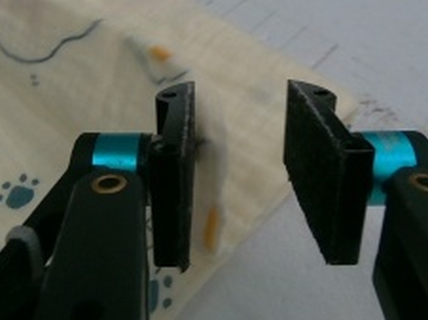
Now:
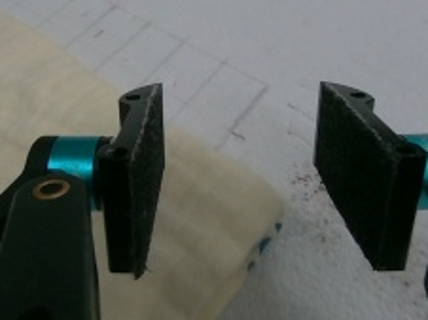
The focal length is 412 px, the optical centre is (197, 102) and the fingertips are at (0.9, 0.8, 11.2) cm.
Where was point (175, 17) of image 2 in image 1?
out of view
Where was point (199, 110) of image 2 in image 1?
[286, 56]
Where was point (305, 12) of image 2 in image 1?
[363, 0]
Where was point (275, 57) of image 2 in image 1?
[341, 28]
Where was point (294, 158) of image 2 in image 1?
[357, 90]
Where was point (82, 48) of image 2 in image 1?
[197, 11]
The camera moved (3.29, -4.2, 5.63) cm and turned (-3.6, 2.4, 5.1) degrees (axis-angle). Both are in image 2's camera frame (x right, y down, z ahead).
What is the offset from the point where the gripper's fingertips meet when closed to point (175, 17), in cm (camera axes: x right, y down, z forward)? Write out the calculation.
Match in image 1: out of view, so can't triangulate
Depth by eye ~ 17.7 cm
Right of the camera = (x - centre x) * depth / focal length = (175 - 197) * 17.7 / 412 = -0.9 cm
Down from the camera = (y - centre y) * depth / focal length = (17 - 102) * 17.7 / 412 = -3.7 cm
From the fingertips = (right, down, depth) - fingertips = (-0.9, -3.7, 17.7) - (0.9, 0.8, 11.2) = (-1.8, -4.5, 6.5) cm
Between the fingers? no
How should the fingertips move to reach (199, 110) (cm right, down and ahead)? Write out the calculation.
Match in image 1: (286, 56)
Lens distortion: small
Without the rotation = (286, 56) rotated by (3.6, -2.4, -5.1) degrees = (263, 23)
Parallax in y = 23 - 110 = -87 px
Pixels from centre = 23 - 102 = -79 px
Depth = (focal length * move down - pixels from centre * move ahead) / parallax = (412 * (-4.2) - (-79) * 5.63) / (-87) = (-1730.4 - (-444.77)) / (-87) = -1285.63 / (-87) = 14.8 cm
Right of the camera = (x - centre x) * depth / focal length = (199 - 197) * 14.8 / 412 = 0.1 cm
Down from the camera = (y - centre y) * depth / focal length = (110 - 102) * 14.8 / 412 = 0.3 cm
From the fingertips = (right, down, depth) - fingertips = (0.1, 0.3, 14.8) - (0.9, 0.8, 11.2) = (-0.8, -0.5, 3.6) cm
Between the fingers? no
